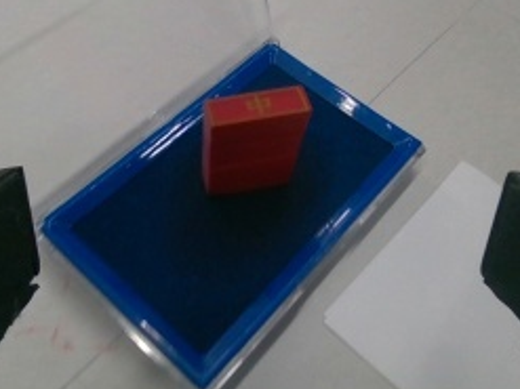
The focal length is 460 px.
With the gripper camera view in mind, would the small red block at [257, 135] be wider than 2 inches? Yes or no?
No

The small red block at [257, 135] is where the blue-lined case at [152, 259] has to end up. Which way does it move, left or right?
Right

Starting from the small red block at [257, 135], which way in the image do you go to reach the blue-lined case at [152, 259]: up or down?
Down

